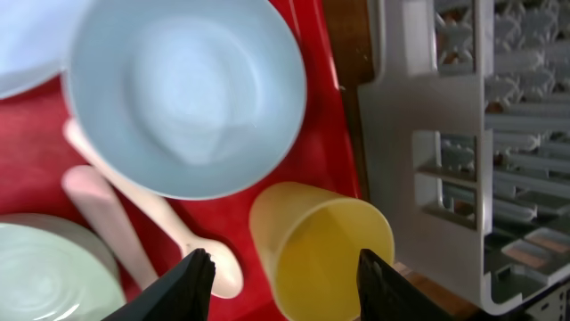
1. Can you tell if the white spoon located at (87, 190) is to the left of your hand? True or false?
true
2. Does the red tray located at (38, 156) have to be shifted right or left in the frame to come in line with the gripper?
right
